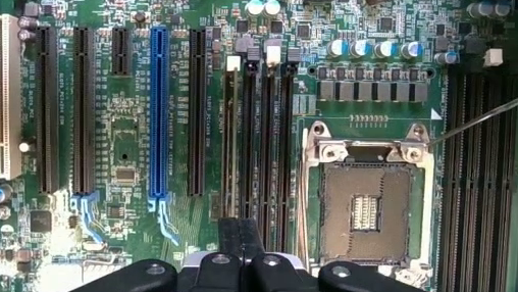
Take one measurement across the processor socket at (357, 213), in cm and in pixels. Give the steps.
Real span ≈ 4.8 cm
Endpoints: (324, 213), (408, 215)
Apparent span = √((408 − 324)² + (215 − 213)²) = 84 px
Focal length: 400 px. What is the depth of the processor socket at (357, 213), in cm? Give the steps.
Depth = focal length × real span / apparent span = 400 × 4.8 / 84 = 22.9 cm
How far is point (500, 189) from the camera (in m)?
0.224
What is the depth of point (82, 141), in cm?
21.4
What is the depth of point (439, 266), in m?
0.227
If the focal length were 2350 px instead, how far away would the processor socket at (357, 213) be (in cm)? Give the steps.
Depth = focal length × real span / apparent span = 2350 × 4.8 / 84 = 134.3 cm
